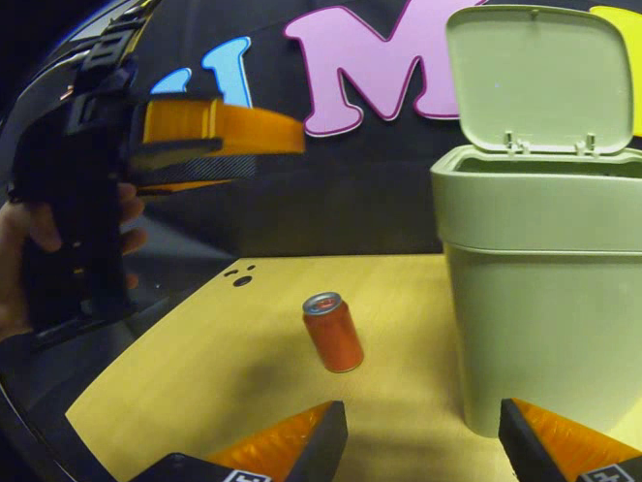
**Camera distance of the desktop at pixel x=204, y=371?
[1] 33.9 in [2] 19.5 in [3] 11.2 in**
[2]

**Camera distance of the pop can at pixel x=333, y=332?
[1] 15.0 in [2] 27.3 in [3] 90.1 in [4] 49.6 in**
[1]

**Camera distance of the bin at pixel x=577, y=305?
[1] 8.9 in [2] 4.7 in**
[2]

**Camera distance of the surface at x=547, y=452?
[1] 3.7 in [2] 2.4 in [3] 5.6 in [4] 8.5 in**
[2]

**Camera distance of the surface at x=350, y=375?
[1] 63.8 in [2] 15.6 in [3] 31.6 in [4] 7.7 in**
[2]

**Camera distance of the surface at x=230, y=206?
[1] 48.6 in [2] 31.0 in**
[2]

